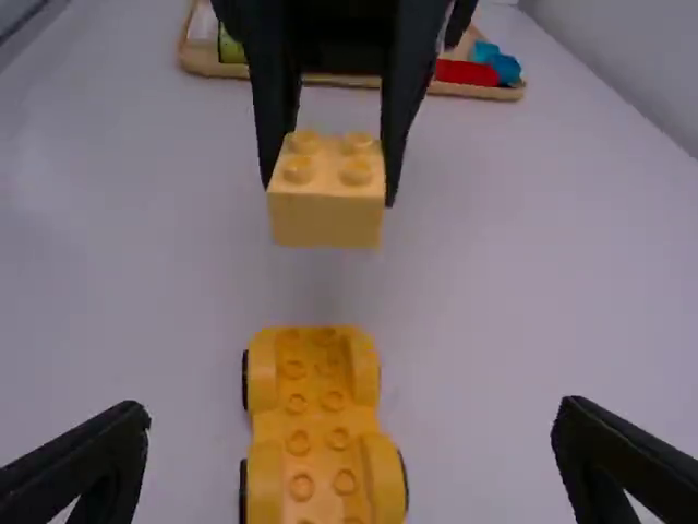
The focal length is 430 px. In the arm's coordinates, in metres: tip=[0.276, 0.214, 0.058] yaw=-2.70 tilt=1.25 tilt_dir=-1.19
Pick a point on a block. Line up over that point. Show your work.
Block: pixel (328, 216)
Where the gripper would land: (319, 519)
Offset right in the image ≈ -0.010 m (measured parallel to the ground, though from here the point appears right of the landing spot)
Offset up in the image ≈ 0.049 m
Image right, in the arm's axes = (cos(yaw), sin(yaw)) = (cos(-2.70), sin(-2.70)) = (-0.904, -0.427)
Image up, in the arm's axes = (-sin(yaw), cos(yaw)) = (0.427, -0.904)
Move = offset right × image right + offset up × image up = -0.010 × (-0.904, -0.427) + 0.049 × (0.427, -0.904) = (0.030, -0.040) m
New position = tip + move = (0.276, 0.214) + (0.030, -0.040) = (0.306, 0.174) m
Distance to move = √(0.030² + (-0.040)²) = 0.050 m
Lined up already (within 0.02 m)? 0.050 ≥ 0.02, so no
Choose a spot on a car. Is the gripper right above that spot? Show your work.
Car: pixel (317, 438)
Where the gripper would land: (319, 519)
Offset right in the image ≈ -0.002 m
Offset up in the image ≈ 0.029 m
Image right, in the arm's axes = (cos(yaw), sin(yaw)) = (cos(-2.70), sin(-2.70)) = (-0.904, -0.427)
Image up, in the arm's axes = (-sin(yaw), cos(yaw)) = (0.427, -0.904)
Move = offset right × image right + offset up × image up = -0.002 × (-0.904, -0.427) + 0.029 × (0.427, -0.904) = (0.014, -0.025) m
New position = tip + move = (0.276, 0.214) + (0.014, -0.025) = (0.290, 0.189) m
Distance to move = √(0.014² + (-0.025)²) = 0.029 m
Lined up (within 0.02 m)? 0.029 ≥ 0.02, so no
